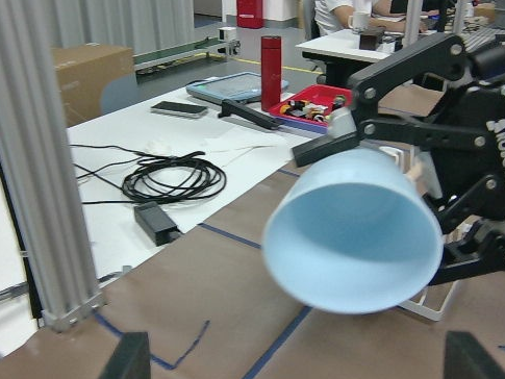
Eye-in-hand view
Operator: Sideways adjustment for the light blue cup? No need to be exact.
Robot: Roughly 4 centimeters to the right for the light blue cup.
Operator: How far ahead, along the approach direction, is the light blue cup from the gripper fingers? No need to be exact.
Robot: About 13 centimeters.
